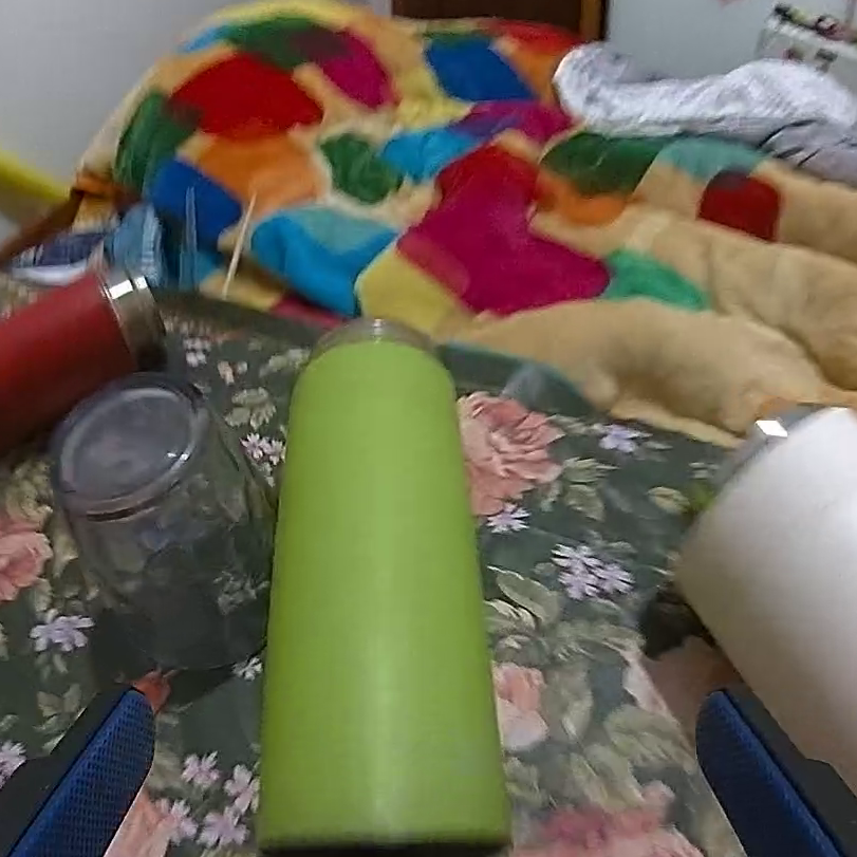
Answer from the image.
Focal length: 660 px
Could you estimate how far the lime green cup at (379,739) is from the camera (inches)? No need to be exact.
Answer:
Approx. 6 in
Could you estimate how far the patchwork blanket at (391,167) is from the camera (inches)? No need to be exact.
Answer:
Approx. 25 in
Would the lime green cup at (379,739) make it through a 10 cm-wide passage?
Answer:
Yes
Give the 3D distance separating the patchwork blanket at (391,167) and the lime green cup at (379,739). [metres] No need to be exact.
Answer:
Approx. 0.66 m
